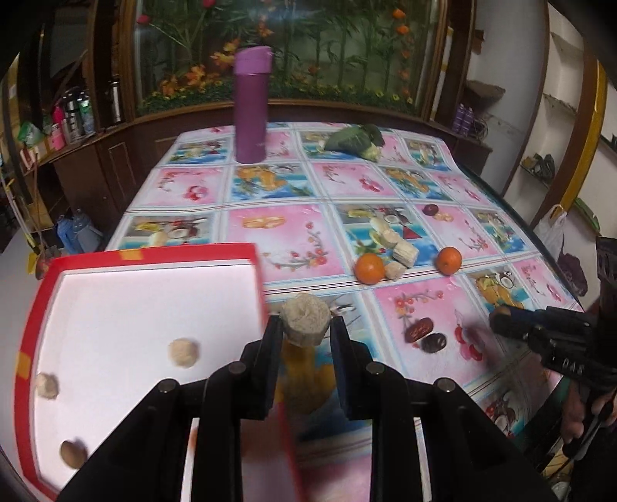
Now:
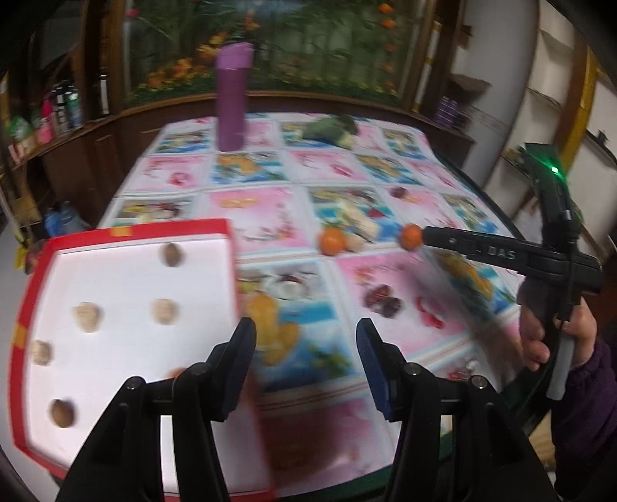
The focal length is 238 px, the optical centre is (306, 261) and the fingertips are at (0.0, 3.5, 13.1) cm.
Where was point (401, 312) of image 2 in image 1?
[443, 346]
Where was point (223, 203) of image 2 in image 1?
[245, 222]
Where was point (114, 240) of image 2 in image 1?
[125, 264]
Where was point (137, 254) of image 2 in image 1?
[152, 280]
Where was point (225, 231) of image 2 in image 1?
[250, 256]
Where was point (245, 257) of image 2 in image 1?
[274, 287]
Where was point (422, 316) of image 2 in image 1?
[463, 349]
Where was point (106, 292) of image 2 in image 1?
[118, 322]
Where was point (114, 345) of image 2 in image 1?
[127, 383]
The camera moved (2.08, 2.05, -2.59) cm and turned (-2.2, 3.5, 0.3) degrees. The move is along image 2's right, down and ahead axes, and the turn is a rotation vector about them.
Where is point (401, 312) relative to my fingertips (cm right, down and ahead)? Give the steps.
In image 1: (443, 346)
Lens distortion: too large to triangulate
Depth by eye ≈ 22.9 cm
Right of the camera ≈ 9.8 cm
Down from the camera ≈ 5.3 cm
From the fingertips = (right, down, depth) − fingertips = (9.8, 5.3, 22.9) − (0.0, 3.5, 13.1) = (9.8, 1.8, 9.8) cm
Between the fingers? no
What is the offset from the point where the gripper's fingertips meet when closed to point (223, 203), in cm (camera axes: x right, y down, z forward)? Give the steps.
In image 1: (245, 222)
Lens distortion: small
Corrected for the turn = (245, 222) rotated by (2.2, -3.5, -0.3) degrees = (229, 212)
Disparity in y = 212 − 203 = 9 px, too small to triangulate
Depth by eye ≈ 30.9 cm
Right of the camera ≈ -11.5 cm
Down from the camera ≈ -8.0 cm
From the fingertips = (right, down, depth) − fingertips = (-11.5, -8.0, 30.9) − (0.0, 3.5, 13.1) = (-11.5, -11.5, 17.8) cm
Between the fingers? no
